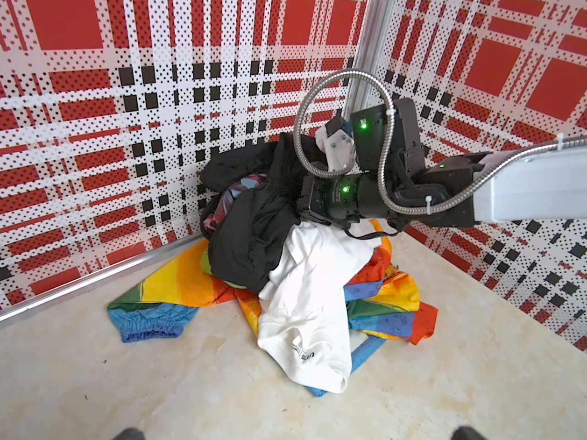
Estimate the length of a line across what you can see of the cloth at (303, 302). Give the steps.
Physical span: about 13.4 cm
Opposite edges: (259, 292), (345, 312)
Span in pixels = sqrt((345 - 259)^2 + (312 - 292)^2) = 88 px
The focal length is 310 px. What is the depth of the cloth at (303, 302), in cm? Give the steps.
Distance = focal length * physical span / span in pixels = 310 * 13.4 / 88 = 47.2 cm
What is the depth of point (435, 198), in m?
0.32
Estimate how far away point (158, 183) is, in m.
0.56
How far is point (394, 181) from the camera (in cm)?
35.8
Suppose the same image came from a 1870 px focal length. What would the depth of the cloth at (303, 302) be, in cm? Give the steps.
Distance = focal length * physical span / span in pixels = 1870 * 13.4 / 88 = 284.8 cm
